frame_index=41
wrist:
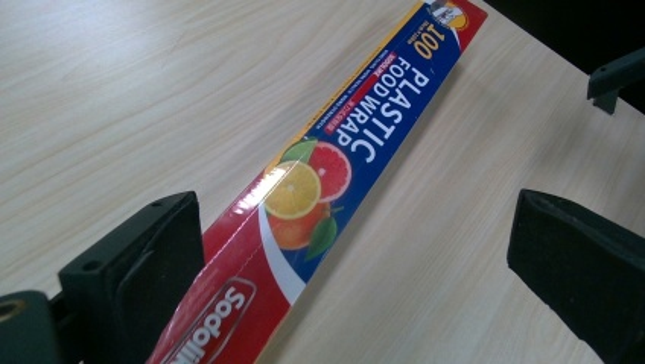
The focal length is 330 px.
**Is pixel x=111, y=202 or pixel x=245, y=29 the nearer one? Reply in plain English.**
That would be pixel x=111, y=202.

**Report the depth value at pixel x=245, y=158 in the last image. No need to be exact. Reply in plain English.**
That's 22 centimeters.

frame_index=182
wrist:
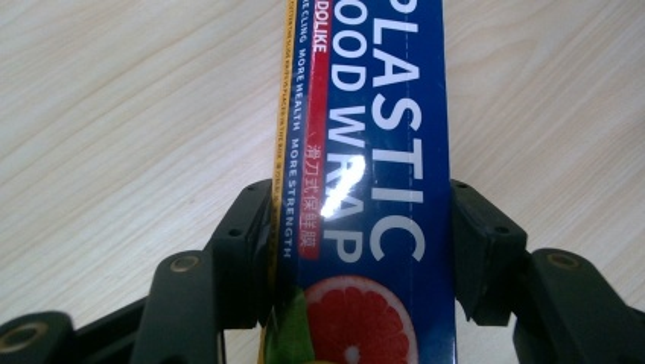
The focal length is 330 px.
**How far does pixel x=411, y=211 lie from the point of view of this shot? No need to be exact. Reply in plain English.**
Estimated at 8 centimeters.

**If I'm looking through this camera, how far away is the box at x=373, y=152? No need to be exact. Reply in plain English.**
8 centimeters, roughly.

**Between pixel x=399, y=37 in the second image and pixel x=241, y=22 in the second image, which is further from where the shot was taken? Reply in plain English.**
I'd go with pixel x=241, y=22 in the second image.

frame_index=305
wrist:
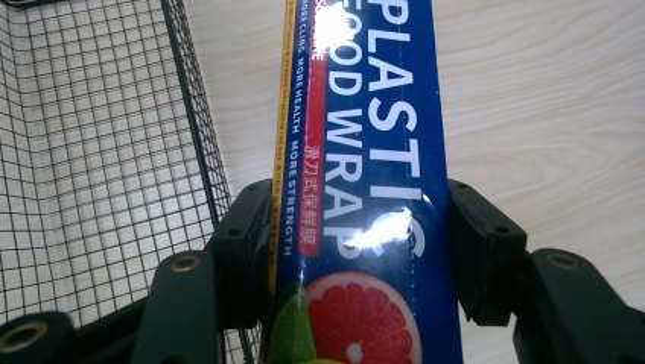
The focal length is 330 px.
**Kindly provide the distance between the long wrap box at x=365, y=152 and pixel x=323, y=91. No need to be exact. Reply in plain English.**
2 centimeters

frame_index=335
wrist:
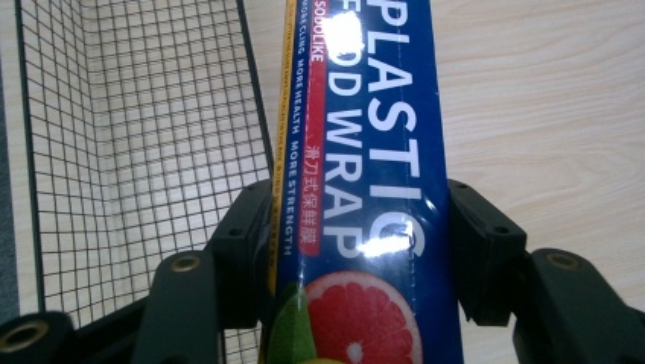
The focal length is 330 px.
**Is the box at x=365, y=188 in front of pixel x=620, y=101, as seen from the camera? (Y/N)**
Y

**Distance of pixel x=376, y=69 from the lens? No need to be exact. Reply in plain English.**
Around 9 centimeters.

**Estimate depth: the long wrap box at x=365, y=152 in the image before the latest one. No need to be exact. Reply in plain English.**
I'd estimate 9 centimeters.

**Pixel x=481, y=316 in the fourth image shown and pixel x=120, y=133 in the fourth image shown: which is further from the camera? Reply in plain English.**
Pixel x=120, y=133 in the fourth image shown is more distant.

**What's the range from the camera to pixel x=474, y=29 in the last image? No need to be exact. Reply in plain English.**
Maybe 32 centimeters.

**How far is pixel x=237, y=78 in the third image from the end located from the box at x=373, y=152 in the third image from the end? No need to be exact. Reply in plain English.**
Roughly 13 centimeters in a straight line.

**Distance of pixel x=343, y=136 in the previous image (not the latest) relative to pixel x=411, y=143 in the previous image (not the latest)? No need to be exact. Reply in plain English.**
Somewhere around 2 centimeters.

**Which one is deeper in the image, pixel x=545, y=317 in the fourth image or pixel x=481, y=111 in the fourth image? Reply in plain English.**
That's pixel x=481, y=111 in the fourth image.

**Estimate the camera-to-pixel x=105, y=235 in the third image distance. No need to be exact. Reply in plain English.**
Estimated at 26 centimeters.

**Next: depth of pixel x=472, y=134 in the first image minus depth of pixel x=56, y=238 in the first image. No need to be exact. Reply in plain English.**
About 9 centimeters.

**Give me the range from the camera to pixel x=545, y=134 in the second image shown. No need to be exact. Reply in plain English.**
Looks like 20 centimeters.

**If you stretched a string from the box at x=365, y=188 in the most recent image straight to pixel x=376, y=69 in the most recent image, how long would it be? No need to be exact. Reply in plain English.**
Somewhere around 4 centimeters.

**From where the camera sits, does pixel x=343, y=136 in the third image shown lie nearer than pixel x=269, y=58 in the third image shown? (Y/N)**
Y

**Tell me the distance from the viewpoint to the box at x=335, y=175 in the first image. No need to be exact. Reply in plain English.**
Estimated at 17 centimeters.

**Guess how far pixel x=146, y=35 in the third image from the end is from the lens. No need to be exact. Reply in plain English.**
Roughly 19 centimeters.

